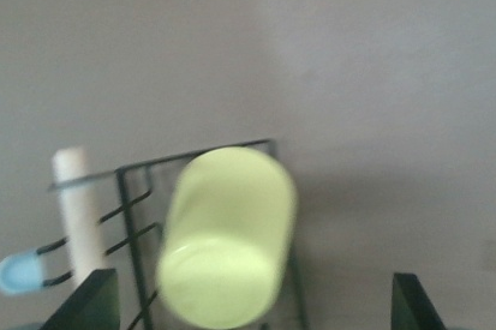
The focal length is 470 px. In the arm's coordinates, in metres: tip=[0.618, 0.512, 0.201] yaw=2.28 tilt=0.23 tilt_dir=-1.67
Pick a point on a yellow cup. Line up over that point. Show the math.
Yellow cup: at (226, 237)
Where the gripper would land: (272, 262)
Error right in the picture ≈ -0.019 m
Error up in the picture ≈ 0.011 m
Picture right, in the arm's axes = (cos(yaw), sin(yaw)) = (cos(2.28), sin(2.28)) = (-0.651, 0.759)
Picture up, in the arm's axes = (-sin(yaw), cos(yaw)) = (-0.759, -0.651)
Move = error right · picture right + error up · picture up = -0.019 · (-0.651, 0.759) + 0.011 · (-0.759, -0.651) = (0.004, -0.022) m
New position = tip + move = (0.618, 0.512) + (0.004, -0.022) = (0.622, 0.490) m
Distance to move = √(0.004² + (-0.022)²) = 0.022 m
Lined up already (within 0.02 m)? 0.022 ≥ 0.02, so no
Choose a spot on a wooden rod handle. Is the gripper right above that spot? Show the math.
Wooden rod handle: at (84, 232)
Where the gripper would land: (272, 262)
Error right in the picture ≈ -0.084 m
Error up in the picture ≈ 0.011 m
Picture right, in the arm's axes = (cos(yaw), sin(yaw)) = (cos(2.28), sin(2.28)) = (-0.651, 0.759)
Picture up, in the arm's axes = (-sin(yaw), cos(yaw)) = (-0.759, -0.651)
Move = error right · picture right + error up · picture up = -0.084 · (-0.651, 0.759) + 0.011 · (-0.759, -0.651) = (0.046, -0.071) m
New position = tip + move = (0.618, 0.512) + (0.046, -0.071) = (0.664, 0.441) m
Distance to move = √(0.046² + (-0.071)²) = 0.085 m
Lined up (within 0.02 m)? 0.085 ≥ 0.02, so no
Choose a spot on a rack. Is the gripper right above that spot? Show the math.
Rack: at (124, 204)
Where the gripper would land: (272, 262)
Error right in the picture ≈ -0.154 m
Error up in the picture ≈ -0.002 m
Picture right, in the arm's axes = (cos(yaw), sin(yaw)) = (cos(2.28), sin(2.28)) = (-0.651, 0.759)
Picture up, in the arm's axes = (-sin(yaw), cos(yaw)) = (-0.759, -0.651)
Move = error right · picture right + error up · picture up = -0.154 · (-0.651, 0.759) + (-0.002) · (-0.759, -0.651) = (0.102, -0.116) m
New position = tip + move = (0.618, 0.512) + (0.102, -0.116) = (0.720, 0.396) m
Distance to move = √(0.102² + (-0.116)²) = 0.154 m
Lined up (within 0.02 m)? 0.154 ≥ 0.02, so no
